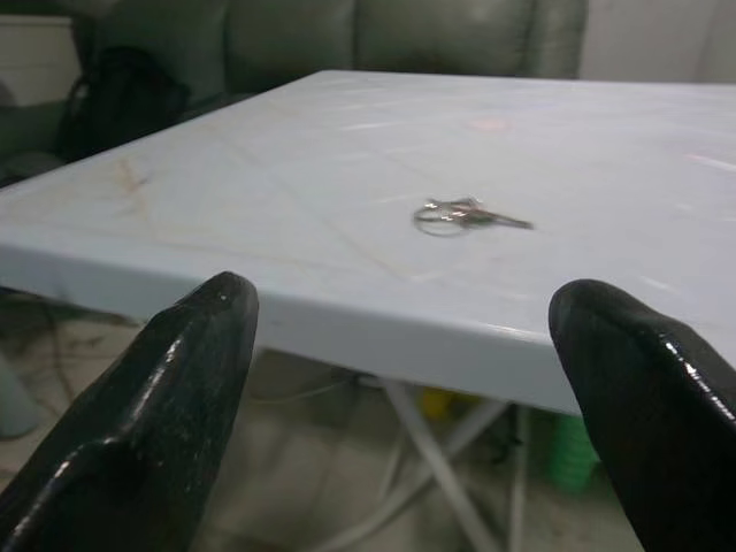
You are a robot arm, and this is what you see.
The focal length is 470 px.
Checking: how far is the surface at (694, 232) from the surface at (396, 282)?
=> 19.3 cm
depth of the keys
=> 31.8 cm
